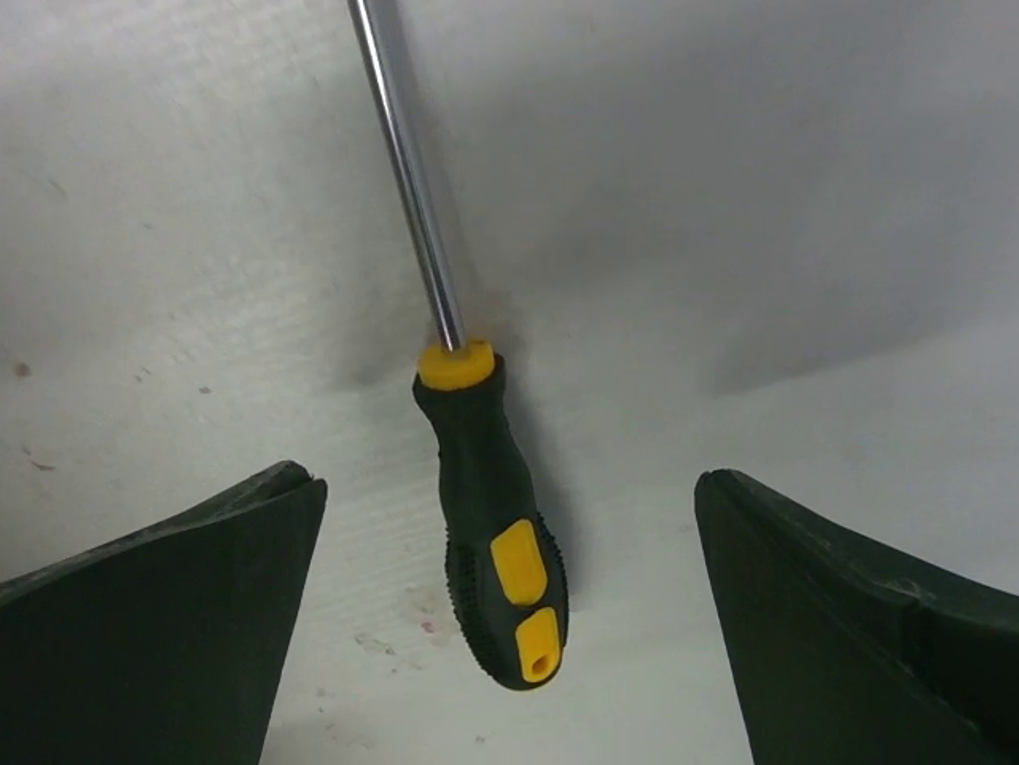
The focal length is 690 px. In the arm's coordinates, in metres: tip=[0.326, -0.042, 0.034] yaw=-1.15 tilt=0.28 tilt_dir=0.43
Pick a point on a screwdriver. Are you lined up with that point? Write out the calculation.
Screwdriver: at (502, 558)
Spot straight below the gripper: (504, 444)
Gap right in the picture ≈ 0.000 m
Gap up in the picture ≈ -0.027 m
Picture right, in the arm's axes = (cos(yaw), sin(yaw)) = (cos(-1.15), sin(-1.15)) = (0.408, -0.913)
Picture up, in the arm's axes = (-sin(yaw), cos(yaw)) = (0.913, 0.408)
Move = gap right × picture right + gap up × picture up = 0.000 × (0.408, -0.913) + (-0.027) × (0.913, 0.408) = (-0.025, -0.011) m
Target = tip + move = (0.326, -0.042) + (-0.025, -0.011) = (0.301, -0.053) m
Distance to move = √((-0.025)² + (-0.011)²) = 0.027 m
Lined up (within 0.02 m)? 0.027 ≥ 0.02, so no
